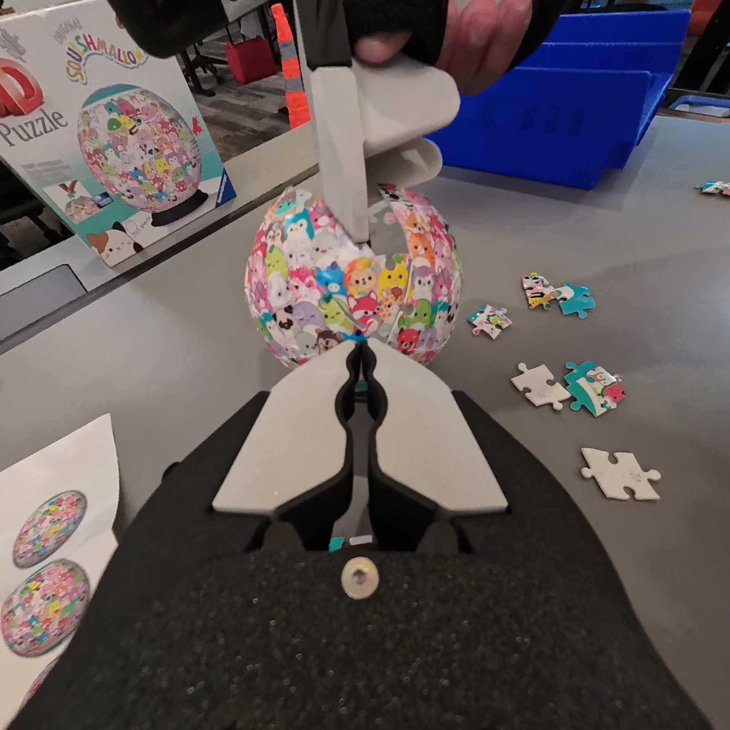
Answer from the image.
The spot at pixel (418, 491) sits 66 millimeters from the camera.
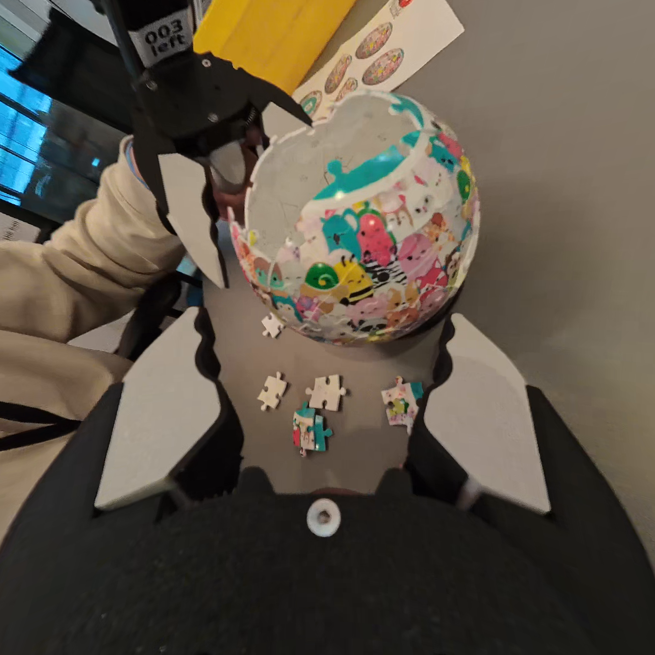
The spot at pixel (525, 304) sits 157 millimeters from the camera.
